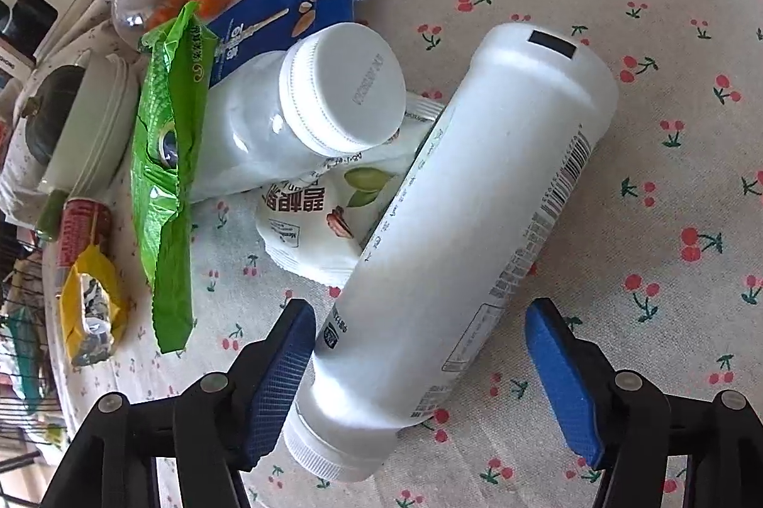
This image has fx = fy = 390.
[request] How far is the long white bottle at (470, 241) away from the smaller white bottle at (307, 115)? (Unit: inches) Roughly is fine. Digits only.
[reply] 2
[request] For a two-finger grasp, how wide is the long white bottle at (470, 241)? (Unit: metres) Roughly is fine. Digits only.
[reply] 0.04
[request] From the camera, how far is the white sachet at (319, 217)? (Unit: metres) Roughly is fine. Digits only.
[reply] 0.15
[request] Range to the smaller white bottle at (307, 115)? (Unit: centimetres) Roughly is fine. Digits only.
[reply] 10
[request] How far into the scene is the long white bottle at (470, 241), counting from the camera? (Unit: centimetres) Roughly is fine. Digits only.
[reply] 10
